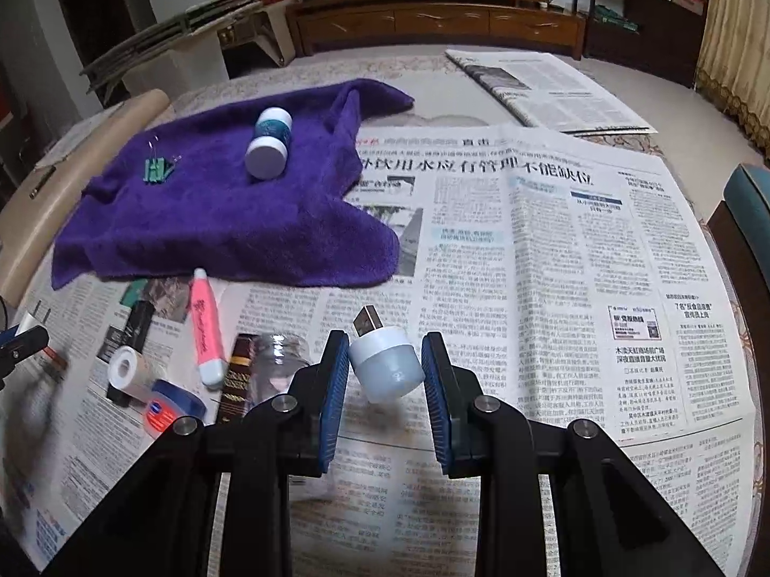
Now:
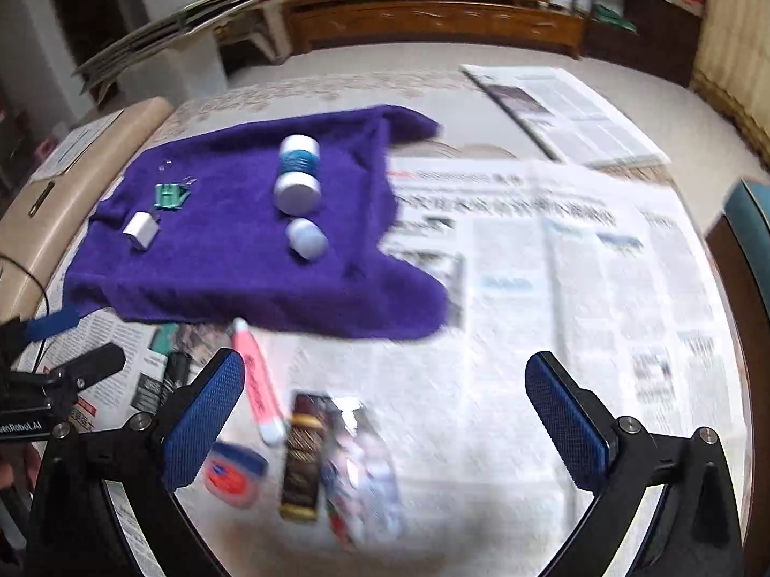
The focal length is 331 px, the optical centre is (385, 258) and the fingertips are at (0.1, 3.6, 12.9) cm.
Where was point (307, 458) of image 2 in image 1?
[237, 399]
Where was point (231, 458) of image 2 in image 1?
[167, 396]
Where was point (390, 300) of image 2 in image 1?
[336, 243]
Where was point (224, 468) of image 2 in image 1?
[160, 407]
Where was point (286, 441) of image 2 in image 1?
[223, 384]
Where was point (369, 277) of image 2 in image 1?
[313, 216]
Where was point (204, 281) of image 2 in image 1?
[168, 231]
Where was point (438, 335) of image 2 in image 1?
[389, 283]
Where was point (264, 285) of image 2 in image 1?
[217, 228]
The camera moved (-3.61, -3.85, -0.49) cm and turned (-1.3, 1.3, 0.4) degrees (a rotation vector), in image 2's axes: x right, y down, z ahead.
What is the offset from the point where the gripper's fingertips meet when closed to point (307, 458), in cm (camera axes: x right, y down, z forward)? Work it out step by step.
Same point in image 1: (237, 399)
Lens distortion: too large to triangulate
Estimated depth ≈ 15.3 cm
Right of the camera ≈ -4.2 cm
Down from the camera ≈ 10.9 cm
From the fingertips = (right, down, depth) - fingertips = (-4.2, 10.9, 15.3) - (0.1, 3.6, 12.9) = (-4.3, 7.3, 2.4) cm
Would closing now pinch that exact spot? no
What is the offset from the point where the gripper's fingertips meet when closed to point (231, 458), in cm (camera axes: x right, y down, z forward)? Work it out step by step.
Same point in image 1: (167, 396)
Lens distortion: too large to triangulate
Estimated depth ≈ 14.5 cm
Right of the camera ≈ -8.6 cm
Down from the camera ≈ 11.2 cm
From the fingertips = (right, down, depth) - fingertips = (-8.6, 11.2, 14.5) - (0.1, 3.6, 12.9) = (-8.7, 7.6, 1.6) cm
Would closing now pinch that exact spot? no
